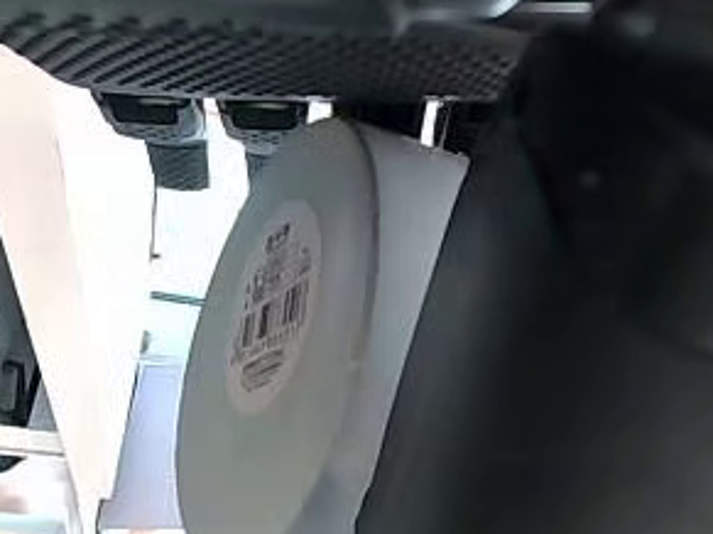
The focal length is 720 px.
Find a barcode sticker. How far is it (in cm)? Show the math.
Position in the image: (282, 265)
Edge pixels: (251, 413), (298, 201)
Size in the image = sqrt((298 - 251)^2 + (413 - 201)^2) = 217 px
Physical size: about 3.2 cm
Depth = focal length * physical size / size in the image = 720 * 3.2 / 217 = 10.6 cm
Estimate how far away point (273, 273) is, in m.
0.11
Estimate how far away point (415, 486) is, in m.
0.06
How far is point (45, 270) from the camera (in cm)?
41.3
